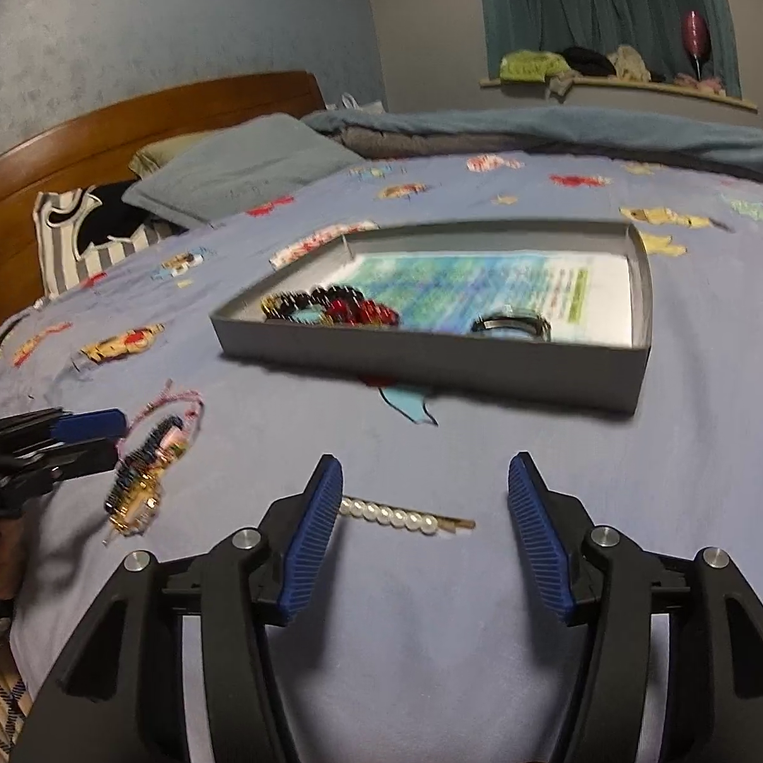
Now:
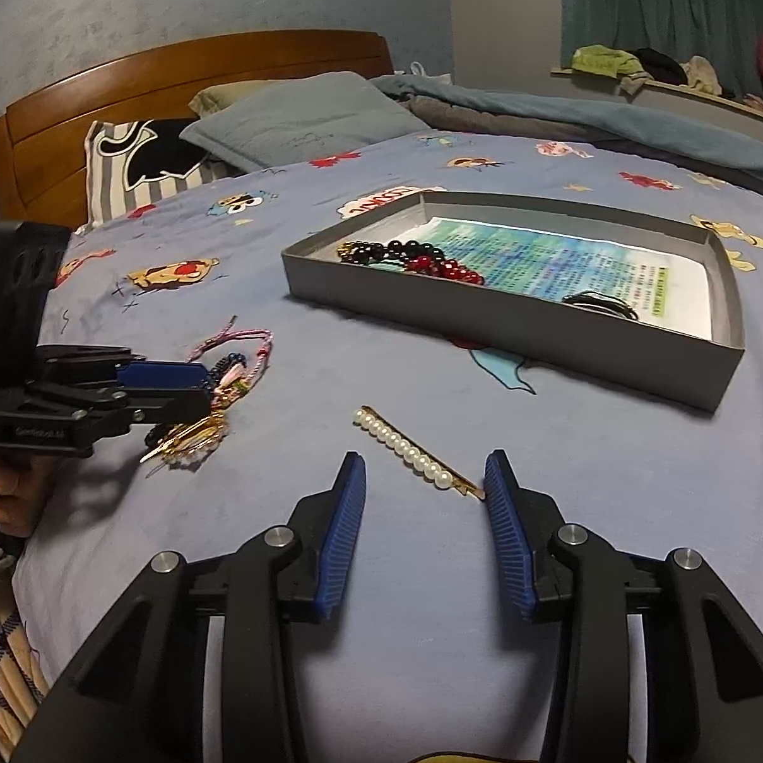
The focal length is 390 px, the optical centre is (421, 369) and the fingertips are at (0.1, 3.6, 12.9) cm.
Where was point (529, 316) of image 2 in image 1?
[433, 349]
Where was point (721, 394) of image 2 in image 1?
[636, 393]
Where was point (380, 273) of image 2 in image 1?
[296, 327]
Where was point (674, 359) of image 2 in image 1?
[581, 368]
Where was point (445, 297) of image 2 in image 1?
[356, 342]
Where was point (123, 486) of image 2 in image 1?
[85, 552]
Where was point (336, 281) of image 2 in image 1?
[260, 337]
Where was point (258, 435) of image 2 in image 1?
[195, 493]
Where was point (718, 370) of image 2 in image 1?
[628, 371]
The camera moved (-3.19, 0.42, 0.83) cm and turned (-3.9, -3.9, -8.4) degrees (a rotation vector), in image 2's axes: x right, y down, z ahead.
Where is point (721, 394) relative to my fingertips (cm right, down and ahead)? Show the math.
Same point in image 1: (636, 393)
Lens distortion: too large to triangulate
Depth: about 13.4 cm
Right of the camera: about 13.3 cm
Down from the camera: about 1.1 cm
Offset = (right, down, depth) - fingertips = (13.3, 1.1, 13.4) - (0.1, 3.6, 12.9) = (13.2, -2.5, 0.5) cm
Between the fingers? no
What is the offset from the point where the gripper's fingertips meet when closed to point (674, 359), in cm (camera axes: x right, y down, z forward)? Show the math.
Same point in image 1: (581, 368)
Lens distortion: too large to triangulate
Depth: about 14.1 cm
Right of the camera: about 10.8 cm
Down from the camera: about -0.4 cm
Offset = (right, down, depth) - fingertips = (10.8, -0.4, 14.1) - (0.1, 3.6, 12.9) = (10.7, -4.0, 1.2) cm
Between the fingers? no
